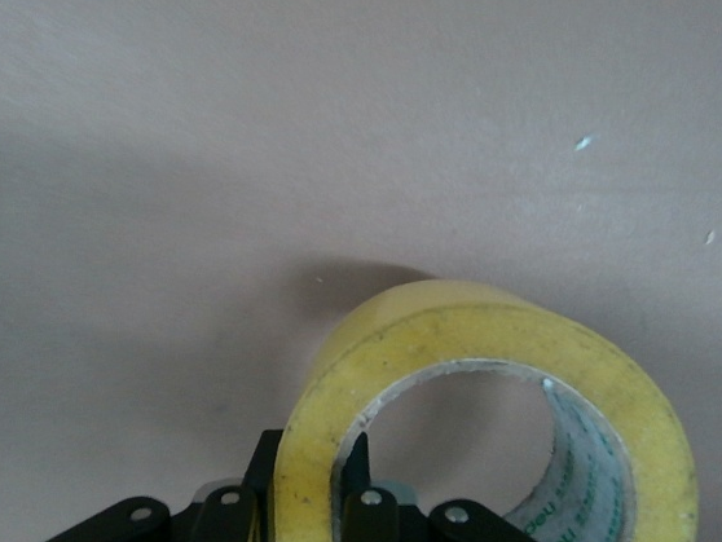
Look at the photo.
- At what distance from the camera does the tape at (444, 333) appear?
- 12.5 centimeters
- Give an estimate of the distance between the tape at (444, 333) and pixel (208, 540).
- 7.0 centimeters
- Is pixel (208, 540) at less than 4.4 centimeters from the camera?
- Nope
